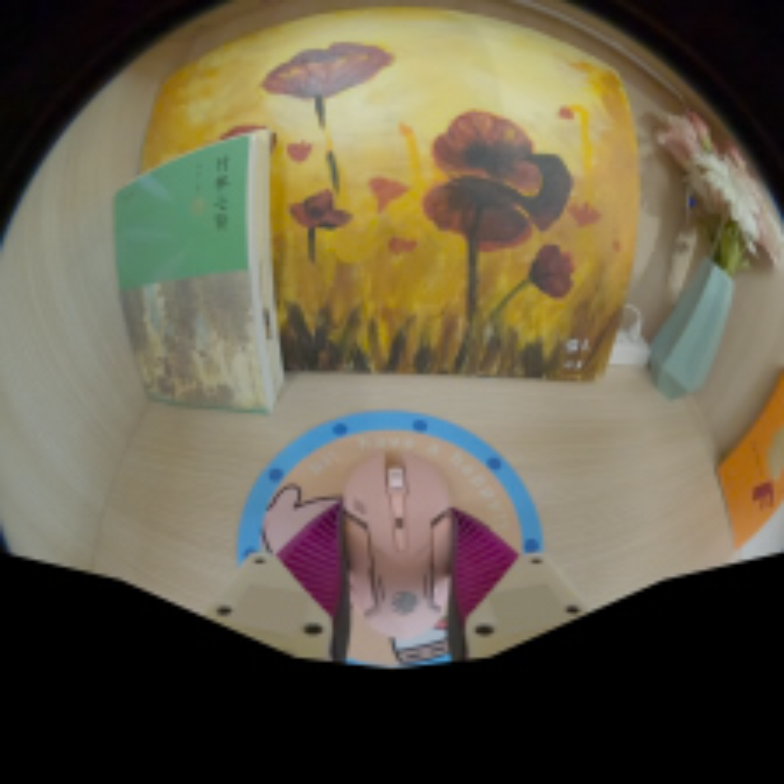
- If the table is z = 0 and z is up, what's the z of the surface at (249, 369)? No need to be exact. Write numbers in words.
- four centimetres
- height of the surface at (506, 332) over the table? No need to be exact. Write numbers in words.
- five centimetres
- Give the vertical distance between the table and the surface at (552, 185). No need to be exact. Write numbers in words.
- nineteen centimetres
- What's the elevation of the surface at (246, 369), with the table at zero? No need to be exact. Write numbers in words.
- four centimetres
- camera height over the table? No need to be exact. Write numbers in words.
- twenty-one centimetres
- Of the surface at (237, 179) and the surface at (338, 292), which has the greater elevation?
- the surface at (237, 179)
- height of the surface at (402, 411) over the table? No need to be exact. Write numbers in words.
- zero centimetres
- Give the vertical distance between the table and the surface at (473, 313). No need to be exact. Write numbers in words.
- seven centimetres
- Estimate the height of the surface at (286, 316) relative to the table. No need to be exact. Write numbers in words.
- six centimetres
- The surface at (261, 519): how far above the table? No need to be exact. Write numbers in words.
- zero centimetres
